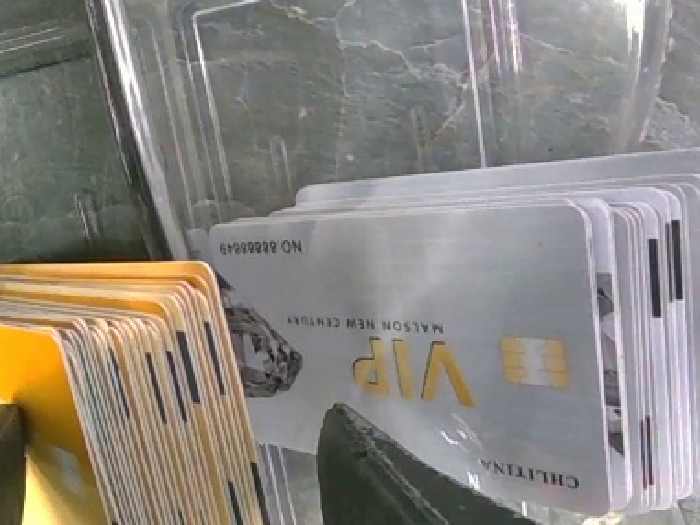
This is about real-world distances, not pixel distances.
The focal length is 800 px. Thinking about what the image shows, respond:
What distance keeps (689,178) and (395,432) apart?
6.8 cm

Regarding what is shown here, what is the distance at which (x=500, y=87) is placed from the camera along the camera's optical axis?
0.633 ft

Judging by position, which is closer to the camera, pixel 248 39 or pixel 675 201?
pixel 675 201

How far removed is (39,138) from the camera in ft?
0.595

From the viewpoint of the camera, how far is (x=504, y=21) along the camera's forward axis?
0.624 ft

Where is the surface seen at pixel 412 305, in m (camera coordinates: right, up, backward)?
(0.011, -0.008, -0.152)

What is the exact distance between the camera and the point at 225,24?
0.182 meters

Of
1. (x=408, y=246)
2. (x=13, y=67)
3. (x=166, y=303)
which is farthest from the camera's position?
(x=13, y=67)

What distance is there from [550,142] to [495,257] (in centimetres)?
6.6

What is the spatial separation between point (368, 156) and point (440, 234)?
0.171ft

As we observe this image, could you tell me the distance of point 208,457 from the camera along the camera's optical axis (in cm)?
13.1

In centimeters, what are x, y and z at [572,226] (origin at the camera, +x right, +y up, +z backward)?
(3.3, 0.5, -13.3)

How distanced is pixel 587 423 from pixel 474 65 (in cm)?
8.8

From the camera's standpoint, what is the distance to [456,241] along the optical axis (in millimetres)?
143

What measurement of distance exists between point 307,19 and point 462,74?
3.7 centimetres

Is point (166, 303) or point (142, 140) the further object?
point (142, 140)

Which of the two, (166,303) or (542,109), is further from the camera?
(542,109)

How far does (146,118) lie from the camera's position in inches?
7.23

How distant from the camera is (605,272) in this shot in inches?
5.29

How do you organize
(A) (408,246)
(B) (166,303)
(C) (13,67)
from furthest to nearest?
(C) (13,67)
(A) (408,246)
(B) (166,303)

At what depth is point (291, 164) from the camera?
0.190m

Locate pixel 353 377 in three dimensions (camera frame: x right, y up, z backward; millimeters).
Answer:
(0, -24, -165)

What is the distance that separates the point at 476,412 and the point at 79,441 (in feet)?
0.235
